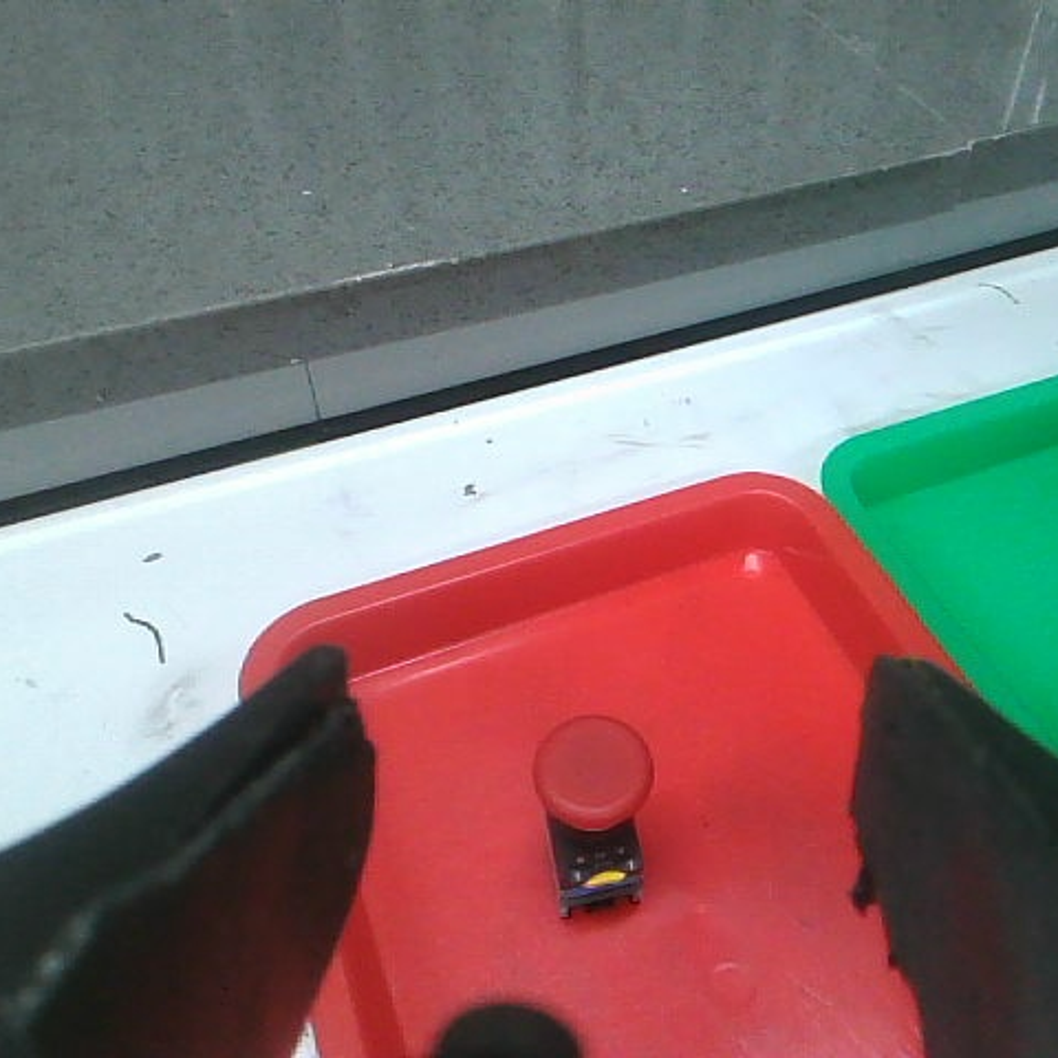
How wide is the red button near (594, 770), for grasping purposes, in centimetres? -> 3.7 centimetres
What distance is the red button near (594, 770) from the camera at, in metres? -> 0.342 metres
